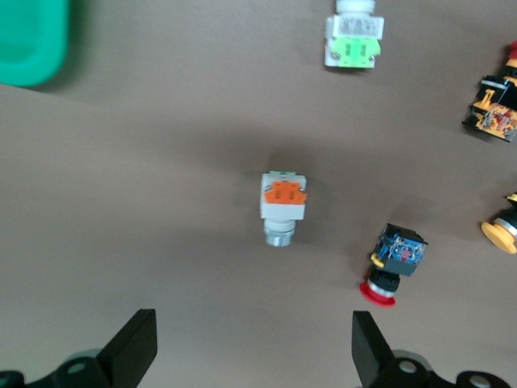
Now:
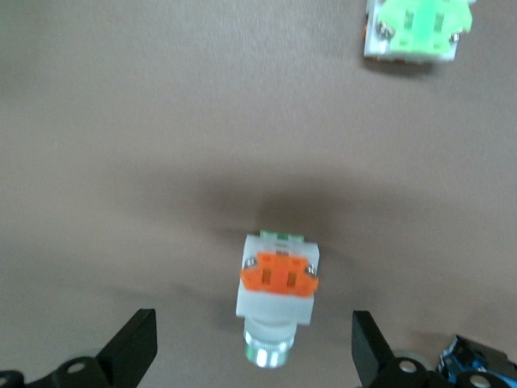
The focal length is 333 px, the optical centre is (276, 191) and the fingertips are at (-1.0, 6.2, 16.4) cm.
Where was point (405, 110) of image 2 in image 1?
[350, 93]
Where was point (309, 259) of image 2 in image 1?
[300, 183]
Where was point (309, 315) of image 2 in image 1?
[302, 214]
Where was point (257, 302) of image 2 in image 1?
[273, 209]
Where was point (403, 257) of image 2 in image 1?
[353, 180]
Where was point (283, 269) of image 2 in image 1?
[287, 190]
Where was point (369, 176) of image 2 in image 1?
[332, 133]
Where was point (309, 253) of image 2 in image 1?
[300, 180]
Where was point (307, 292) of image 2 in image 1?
[300, 202]
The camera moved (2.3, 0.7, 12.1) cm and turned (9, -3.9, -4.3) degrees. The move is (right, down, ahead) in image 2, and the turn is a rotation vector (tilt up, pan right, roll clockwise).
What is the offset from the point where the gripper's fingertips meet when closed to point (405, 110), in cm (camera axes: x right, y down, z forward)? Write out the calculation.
Match in image 1: (350, 93)
Lens distortion: small
With the camera's turn undone = (350, 93) rotated by (-9, 3.9, 4.3) degrees = (377, 153)
Shift in y = 153 - 110 = 43 px
Pixels from centre = 153 - 191 = -38 px
Depth = (focal length * move down - pixels from centre * move ahead) / shift = (333 * 0.7 - (-38) * 12.1) / 43 = (233.1 - (-459.8)) / 43 = 692.9 / 43 = 16.1 cm
Right of the camera = (x - centre x) * depth / focal length = (405 - 276) * 16.1 / 333 = 6.2 cm
Down from the camera = (y - centre y) * depth / focal length = (110 - 191) * 16.1 / 333 = -3.9 cm
From the fingertips = (right, down, depth) - fingertips = (6.2, -3.9, 16.1) - (-1.0, 6.2, 16.4) = (7.2, -10.1, -0.3) cm
Between the fingers? no
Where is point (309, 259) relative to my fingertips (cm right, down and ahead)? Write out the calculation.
Match in image 1: (300, 183)
Lens distortion: small
With the camera's turn undone = (300, 183) rotated by (-9, 3.9, 4.3) degrees = (322, 238)
Shift in y = 238 - 259 = -21 px
Pixels from centre = 238 - 191 = 47 px
Depth = (focal length * move down - pixels from centre * move ahead) / shift = (333 * 0.7 - 47 * 12.1) / (-21) = (233.1 - 568.7) / (-21) = -335.6 / (-21) = 16.0 cm
Right of the camera = (x - centre x) * depth / focal length = (309 - 276) * 16.0 / 333 = 1.6 cm
Down from the camera = (y - centre y) * depth / focal length = (259 - 191) * 16.0 / 333 = 3.3 cm
From the fingertips = (right, down, depth) - fingertips = (1.6, 3.3, 16.0) - (-1.0, 6.2, 16.4) = (2.6, -2.9, -0.4) cm
Between the fingers? no
